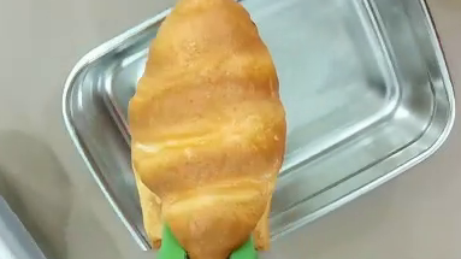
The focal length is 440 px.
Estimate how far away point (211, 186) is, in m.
0.116
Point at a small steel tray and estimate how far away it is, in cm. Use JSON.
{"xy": [362, 48], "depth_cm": 24.7}
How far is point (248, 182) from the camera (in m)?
0.116
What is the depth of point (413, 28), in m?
0.209
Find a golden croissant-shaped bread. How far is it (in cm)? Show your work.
Position in the image: (207, 127)
Opposite edges: (134, 172), (278, 172)
Size in pixels = 278 - 134 = 144 px
Physical size ≈ 4.1 cm
Distance from the camera = focal length * physical size / size in pixels = 440 * 4.1 / 144 = 12.5 cm
